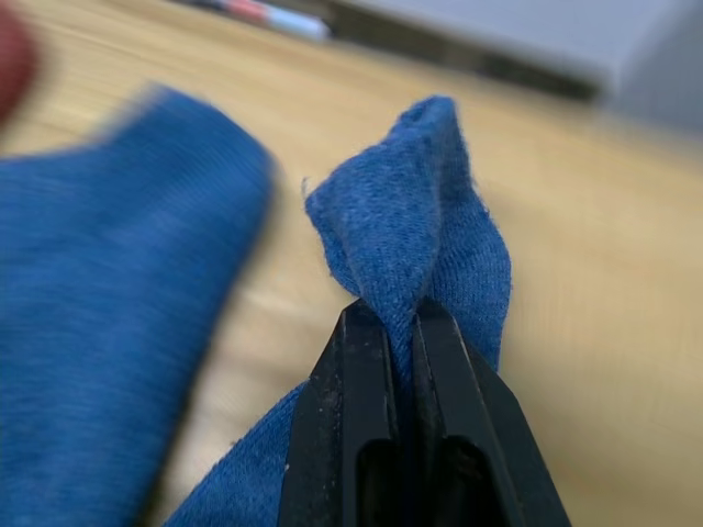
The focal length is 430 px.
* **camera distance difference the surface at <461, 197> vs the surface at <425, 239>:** 2.5cm
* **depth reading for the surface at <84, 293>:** 10.1cm
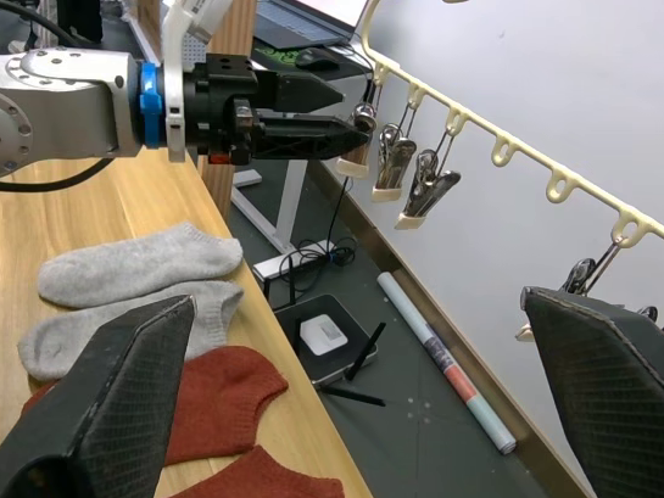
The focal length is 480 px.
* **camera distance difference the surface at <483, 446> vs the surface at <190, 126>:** 83.0cm
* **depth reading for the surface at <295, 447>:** 36.2cm
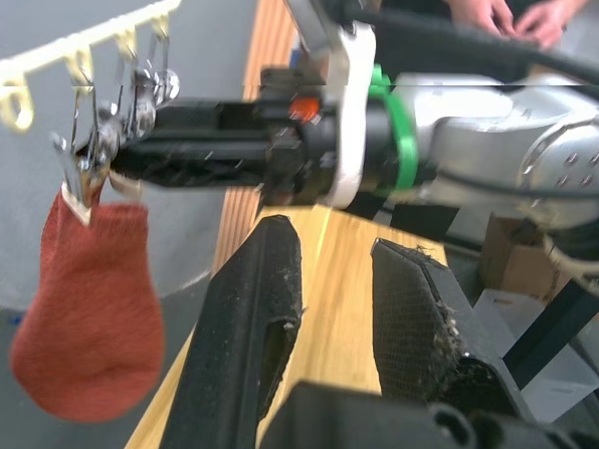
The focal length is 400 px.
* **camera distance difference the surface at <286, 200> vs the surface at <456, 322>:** 11.5cm
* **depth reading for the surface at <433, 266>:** 8.0cm
